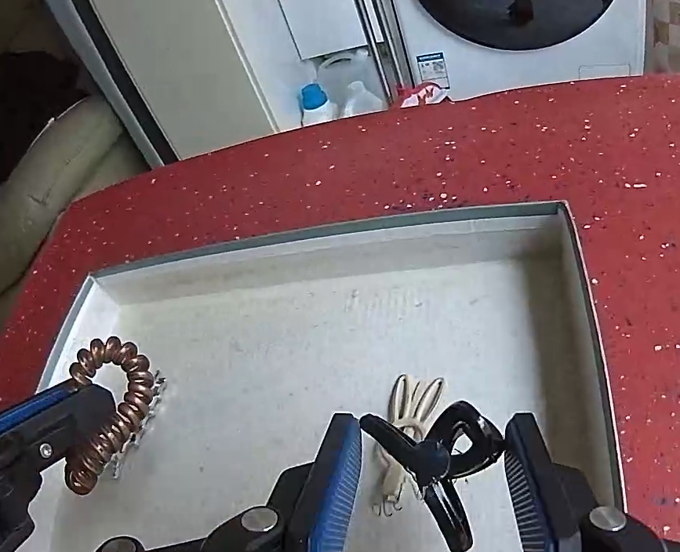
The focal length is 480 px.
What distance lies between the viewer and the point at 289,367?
22.9cm

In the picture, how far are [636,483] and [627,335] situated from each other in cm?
6.7

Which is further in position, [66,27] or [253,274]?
[66,27]

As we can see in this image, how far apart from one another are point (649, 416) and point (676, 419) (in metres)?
0.012

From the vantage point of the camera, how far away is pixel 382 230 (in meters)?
0.228

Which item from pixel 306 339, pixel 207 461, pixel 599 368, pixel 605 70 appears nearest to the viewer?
pixel 599 368

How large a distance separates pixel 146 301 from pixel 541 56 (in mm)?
1071

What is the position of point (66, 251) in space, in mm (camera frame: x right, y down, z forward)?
(-268, -27, 414)

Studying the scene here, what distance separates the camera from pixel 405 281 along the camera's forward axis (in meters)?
0.238

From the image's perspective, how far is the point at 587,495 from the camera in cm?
7.2

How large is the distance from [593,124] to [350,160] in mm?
168

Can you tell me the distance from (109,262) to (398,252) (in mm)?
255

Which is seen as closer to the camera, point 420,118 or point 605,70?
point 420,118

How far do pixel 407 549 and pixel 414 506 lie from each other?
0.056 feet

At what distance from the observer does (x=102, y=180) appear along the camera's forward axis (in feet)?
3.150

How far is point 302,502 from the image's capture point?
0.078 m

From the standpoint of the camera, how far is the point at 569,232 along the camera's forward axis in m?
0.186

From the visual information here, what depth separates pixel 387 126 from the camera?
0.346 meters

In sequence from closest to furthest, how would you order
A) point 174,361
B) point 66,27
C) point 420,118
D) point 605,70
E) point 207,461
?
point 207,461, point 174,361, point 420,118, point 66,27, point 605,70

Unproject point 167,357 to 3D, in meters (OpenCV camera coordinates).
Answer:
(-0.101, 0.045, 0.264)

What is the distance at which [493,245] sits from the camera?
0.724 feet

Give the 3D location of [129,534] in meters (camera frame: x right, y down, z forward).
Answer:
(-0.111, 0.123, 0.199)

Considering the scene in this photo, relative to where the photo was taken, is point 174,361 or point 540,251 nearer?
point 540,251
